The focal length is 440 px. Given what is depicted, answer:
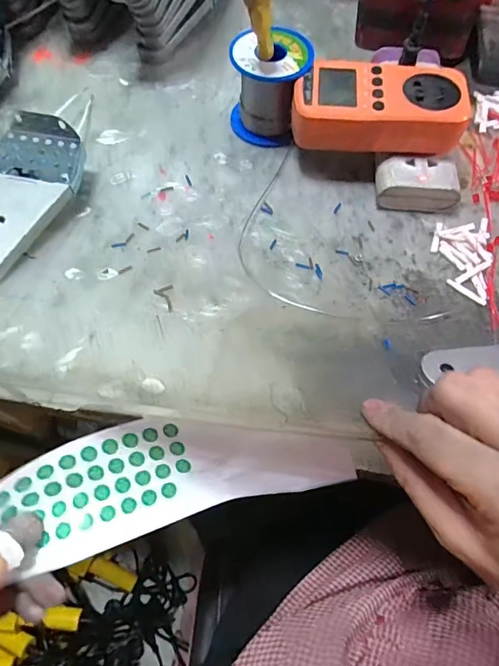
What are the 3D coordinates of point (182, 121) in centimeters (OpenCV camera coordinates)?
(-6.0, -19.1, 40.2)

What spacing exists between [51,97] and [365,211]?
0.998 feet

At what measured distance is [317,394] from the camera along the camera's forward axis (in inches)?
9.50

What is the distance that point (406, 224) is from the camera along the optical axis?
0.357 meters

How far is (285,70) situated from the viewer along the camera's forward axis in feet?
1.113

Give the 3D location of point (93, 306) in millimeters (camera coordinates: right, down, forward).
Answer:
(-99, -17, 283)

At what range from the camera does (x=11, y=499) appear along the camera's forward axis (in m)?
0.255

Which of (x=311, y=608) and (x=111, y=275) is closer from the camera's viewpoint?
(x=111, y=275)

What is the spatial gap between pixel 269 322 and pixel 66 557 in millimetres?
185

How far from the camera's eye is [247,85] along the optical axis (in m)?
0.370

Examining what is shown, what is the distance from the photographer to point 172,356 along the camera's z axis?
0.842 feet

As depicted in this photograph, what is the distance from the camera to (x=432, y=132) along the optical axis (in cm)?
33.2

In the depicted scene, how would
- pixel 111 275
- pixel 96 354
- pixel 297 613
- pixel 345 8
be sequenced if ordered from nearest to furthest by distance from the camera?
1. pixel 96 354
2. pixel 111 275
3. pixel 297 613
4. pixel 345 8

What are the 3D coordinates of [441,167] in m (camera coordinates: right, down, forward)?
(0.150, -0.129, 0.347)

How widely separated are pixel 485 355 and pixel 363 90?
214 mm

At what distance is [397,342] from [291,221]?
0.434 feet

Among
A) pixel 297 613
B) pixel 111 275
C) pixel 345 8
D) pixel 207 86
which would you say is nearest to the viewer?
pixel 111 275

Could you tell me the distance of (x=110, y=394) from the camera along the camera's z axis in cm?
24.2

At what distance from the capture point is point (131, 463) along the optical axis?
28.0 centimetres

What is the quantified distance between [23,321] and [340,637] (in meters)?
0.310

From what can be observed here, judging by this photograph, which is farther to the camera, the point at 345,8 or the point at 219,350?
the point at 345,8

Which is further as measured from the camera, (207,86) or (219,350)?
(207,86)

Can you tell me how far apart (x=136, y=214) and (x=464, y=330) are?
0.256 m
